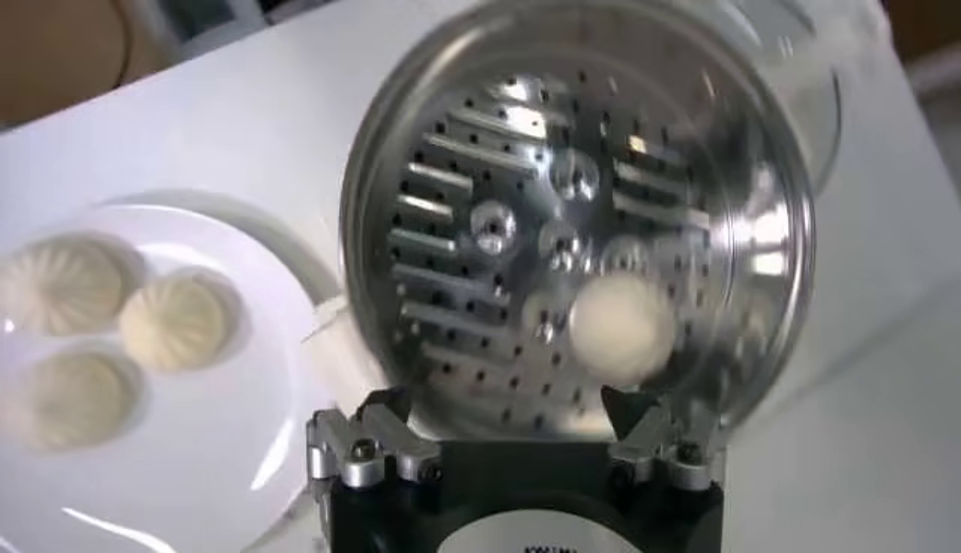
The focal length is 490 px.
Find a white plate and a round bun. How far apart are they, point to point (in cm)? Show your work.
White plate: at (188, 484), depth ≈ 43.4 cm
Round bun: at (174, 313), depth ≈ 39.9 cm
Offset across the image ≈ 15.5 cm
Depth offset = 43.4 - 39.9 = 3.5 cm
Straight-line distance = √(offset across the image² + depth offset²) = √(15.5² + 3.5²) = 15.9 cm
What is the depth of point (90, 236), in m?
0.408
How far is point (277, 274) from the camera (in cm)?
43.3
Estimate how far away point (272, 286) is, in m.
0.436
